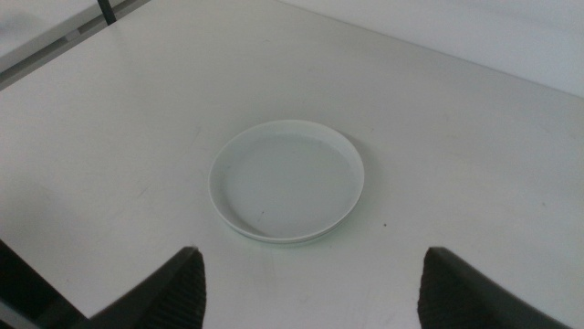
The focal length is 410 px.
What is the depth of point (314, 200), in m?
0.50
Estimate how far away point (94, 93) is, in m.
0.65
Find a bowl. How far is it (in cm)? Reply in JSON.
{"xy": [287, 178], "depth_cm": 52.0}
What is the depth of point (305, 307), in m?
0.42
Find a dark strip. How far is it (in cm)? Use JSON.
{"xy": [57, 41], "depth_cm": 79.4}
